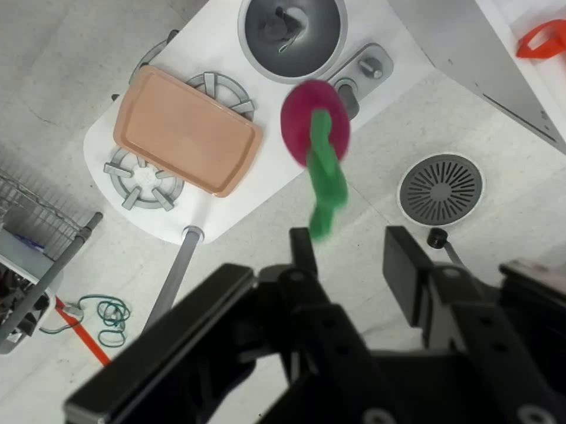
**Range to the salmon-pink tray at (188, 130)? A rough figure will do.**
Its depth is about 0.70 m.

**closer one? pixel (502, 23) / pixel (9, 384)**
Pixel (502, 23) is closer.

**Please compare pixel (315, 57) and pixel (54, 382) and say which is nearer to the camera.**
Pixel (315, 57) is in front.

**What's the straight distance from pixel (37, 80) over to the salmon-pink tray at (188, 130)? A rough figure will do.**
Just about 0.71 m.

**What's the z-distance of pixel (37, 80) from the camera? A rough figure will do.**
Maybe 1.15 m.

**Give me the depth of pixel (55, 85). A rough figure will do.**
It's about 1.15 m away.

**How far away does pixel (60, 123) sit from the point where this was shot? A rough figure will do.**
It's 1.19 m away.

